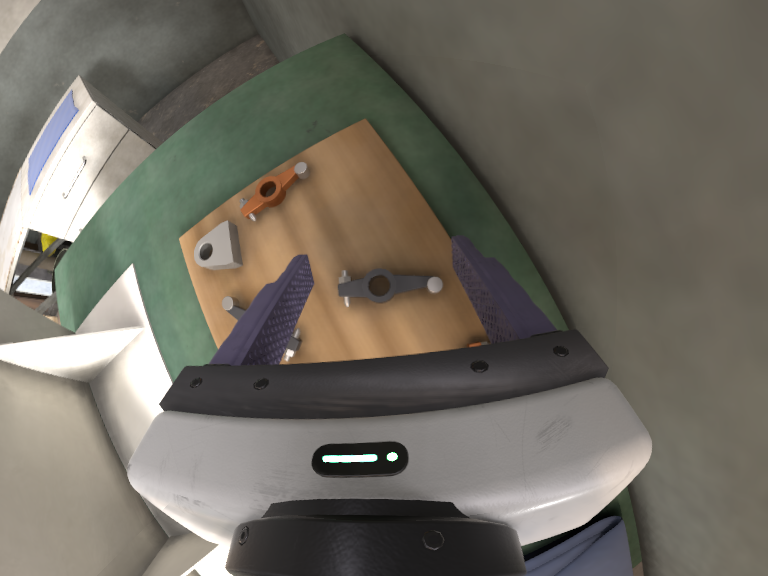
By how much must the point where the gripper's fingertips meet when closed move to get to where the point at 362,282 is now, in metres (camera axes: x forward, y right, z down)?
(0.030, -0.015, 0.015)

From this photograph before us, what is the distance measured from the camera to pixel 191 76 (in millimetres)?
1380

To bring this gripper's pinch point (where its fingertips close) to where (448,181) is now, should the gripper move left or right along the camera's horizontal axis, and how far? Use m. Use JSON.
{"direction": "right", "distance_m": 0.064}

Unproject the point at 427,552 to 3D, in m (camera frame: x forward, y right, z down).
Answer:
(0.029, 0.006, 0.036)

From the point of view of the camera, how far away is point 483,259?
0.156 meters

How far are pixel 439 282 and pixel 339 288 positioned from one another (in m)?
0.080

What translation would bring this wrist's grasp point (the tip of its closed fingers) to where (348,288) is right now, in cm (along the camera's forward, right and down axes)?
(3.0, -2.6, 2.0)

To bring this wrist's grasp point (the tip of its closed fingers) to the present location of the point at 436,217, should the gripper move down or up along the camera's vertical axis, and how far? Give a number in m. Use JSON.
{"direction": "up", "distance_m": 0.042}

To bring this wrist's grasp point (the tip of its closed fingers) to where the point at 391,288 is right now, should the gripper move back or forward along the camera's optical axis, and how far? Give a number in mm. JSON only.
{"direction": "forward", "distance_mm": 26}

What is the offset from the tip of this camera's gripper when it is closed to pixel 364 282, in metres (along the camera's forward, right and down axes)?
(0.028, -0.013, 0.015)

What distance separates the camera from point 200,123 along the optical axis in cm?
30.0

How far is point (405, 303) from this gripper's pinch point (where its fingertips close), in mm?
54

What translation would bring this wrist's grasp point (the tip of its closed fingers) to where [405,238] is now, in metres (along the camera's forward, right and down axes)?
(0.045, 0.021, -0.023)

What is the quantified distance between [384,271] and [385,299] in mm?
22

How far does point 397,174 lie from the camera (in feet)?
0.852

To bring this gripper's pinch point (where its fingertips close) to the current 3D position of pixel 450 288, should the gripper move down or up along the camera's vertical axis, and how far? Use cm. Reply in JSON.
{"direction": "down", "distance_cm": 2.0}

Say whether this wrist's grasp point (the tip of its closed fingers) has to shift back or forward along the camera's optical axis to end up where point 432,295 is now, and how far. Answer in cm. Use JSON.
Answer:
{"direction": "forward", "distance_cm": 3.7}

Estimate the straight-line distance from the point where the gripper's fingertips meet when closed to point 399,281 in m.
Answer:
0.035

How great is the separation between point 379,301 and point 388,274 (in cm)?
2.3

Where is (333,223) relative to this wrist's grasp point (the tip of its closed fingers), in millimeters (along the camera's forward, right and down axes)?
(51, -43, -38)
